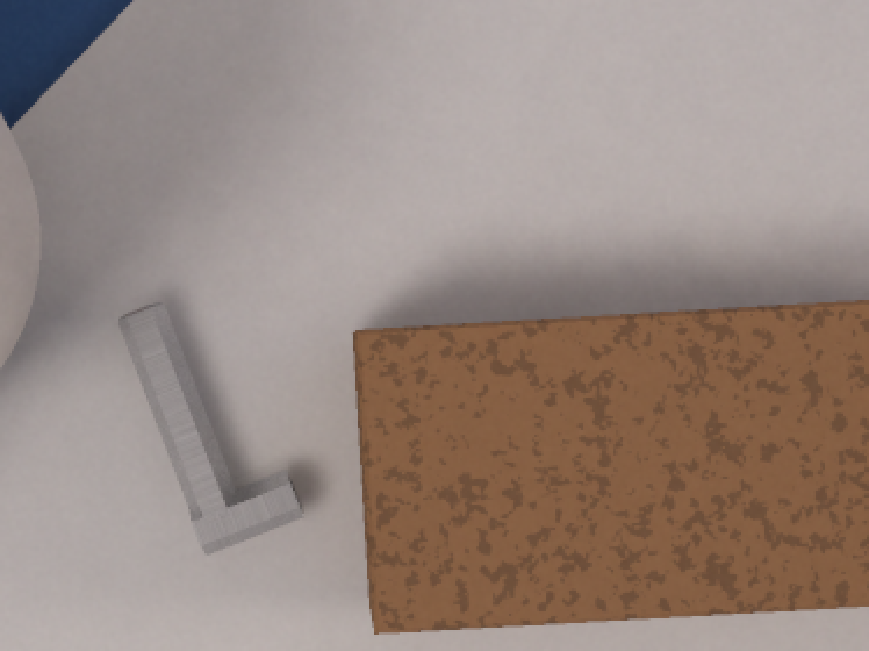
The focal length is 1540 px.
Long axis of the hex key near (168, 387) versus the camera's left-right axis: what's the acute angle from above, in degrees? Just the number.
68
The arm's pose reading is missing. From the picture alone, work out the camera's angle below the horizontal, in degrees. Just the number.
86
